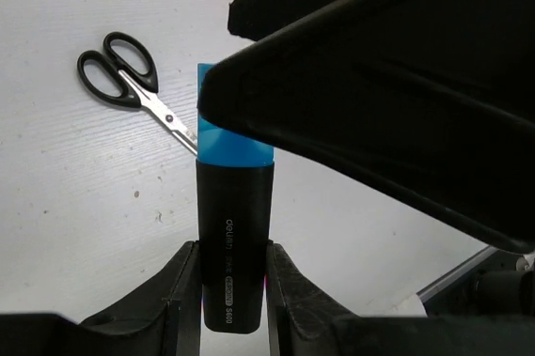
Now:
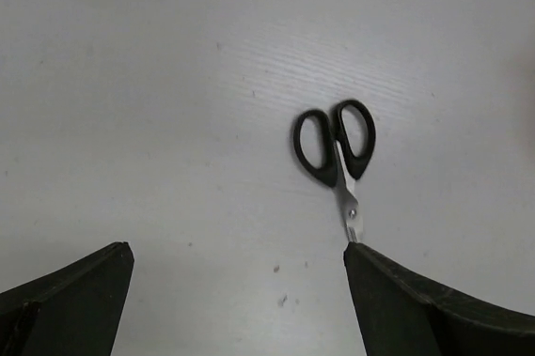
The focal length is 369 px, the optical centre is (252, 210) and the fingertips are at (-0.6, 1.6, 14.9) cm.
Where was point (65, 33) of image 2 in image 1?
out of view
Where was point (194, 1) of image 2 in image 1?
out of view
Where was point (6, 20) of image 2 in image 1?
out of view
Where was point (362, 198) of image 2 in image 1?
[170, 105]
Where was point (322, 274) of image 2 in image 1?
[177, 179]
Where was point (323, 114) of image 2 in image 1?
[96, 52]
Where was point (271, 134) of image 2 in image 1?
[62, 88]
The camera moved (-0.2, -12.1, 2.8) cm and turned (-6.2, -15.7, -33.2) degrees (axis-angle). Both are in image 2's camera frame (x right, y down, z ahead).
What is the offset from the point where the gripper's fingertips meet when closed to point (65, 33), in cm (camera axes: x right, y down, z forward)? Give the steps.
In image 1: out of view, so can't triangulate
Estimated depth ≈ 24.8 cm
Right of the camera ≈ -12.8 cm
Down from the camera ≈ -12.1 cm
From the fingertips = (right, down, depth) - fingertips = (-12.8, -12.1, 24.8) - (-0.6, 1.6, 14.9) = (-12.2, -13.7, 9.9) cm
Between the fingers? no
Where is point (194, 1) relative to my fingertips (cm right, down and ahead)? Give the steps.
In image 1: out of view, so can't triangulate
Estimated depth ≈ 25.7 cm
Right of the camera ≈ -4.1 cm
Down from the camera ≈ -14.7 cm
From the fingertips = (right, down, depth) - fingertips = (-4.1, -14.7, 25.7) - (-0.6, 1.6, 14.9) = (-3.5, -16.3, 10.8) cm
Between the fingers? no
